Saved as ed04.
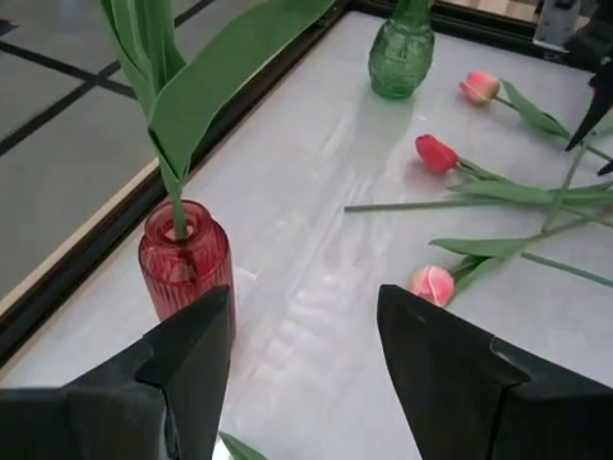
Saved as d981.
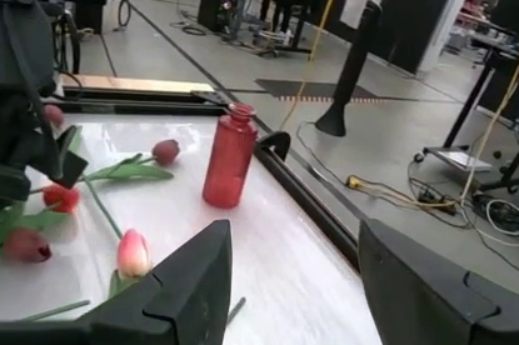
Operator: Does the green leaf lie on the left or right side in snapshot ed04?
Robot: right
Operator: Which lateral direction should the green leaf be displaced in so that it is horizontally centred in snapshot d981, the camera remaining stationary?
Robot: right
